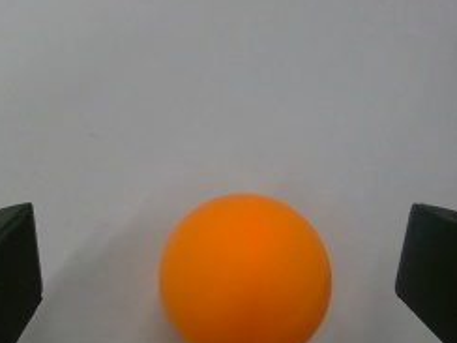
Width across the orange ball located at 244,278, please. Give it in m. About 0.037 meters across.
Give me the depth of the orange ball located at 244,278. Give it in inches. 3.3 inches.
